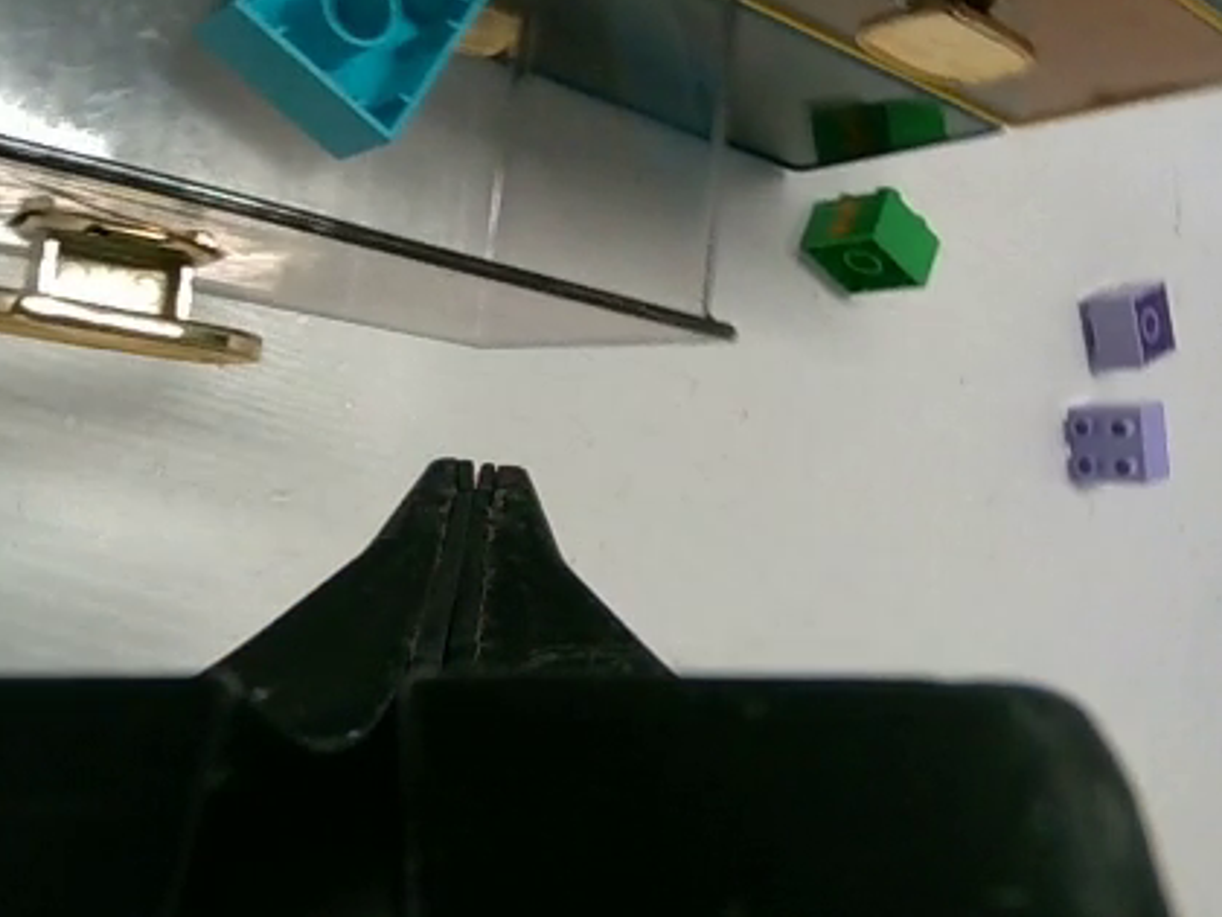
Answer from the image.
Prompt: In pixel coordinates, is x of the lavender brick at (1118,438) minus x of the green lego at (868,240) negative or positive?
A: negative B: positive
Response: B

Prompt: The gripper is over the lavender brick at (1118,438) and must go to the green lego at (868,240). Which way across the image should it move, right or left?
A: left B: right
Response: A

